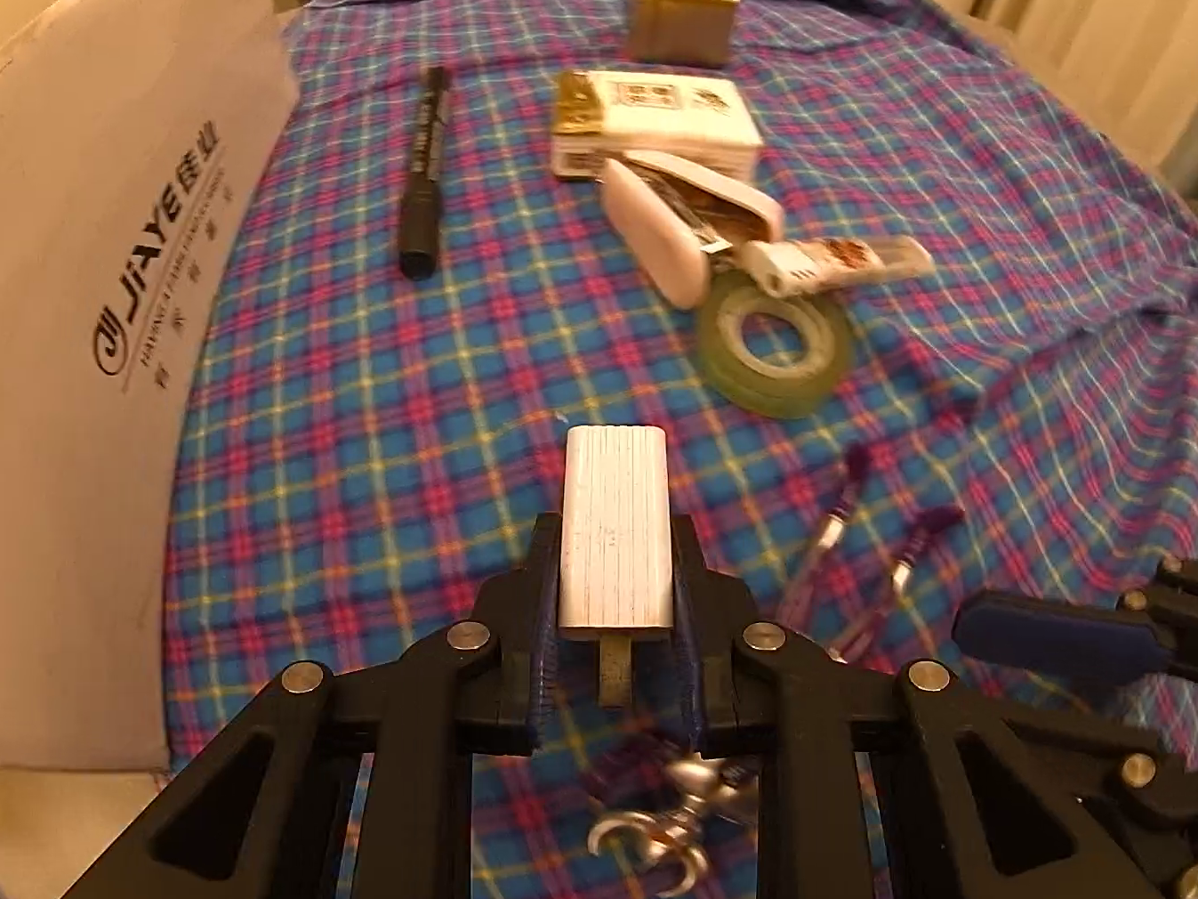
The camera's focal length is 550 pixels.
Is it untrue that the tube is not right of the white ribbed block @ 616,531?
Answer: Yes.
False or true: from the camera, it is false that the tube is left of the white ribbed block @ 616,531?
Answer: True.
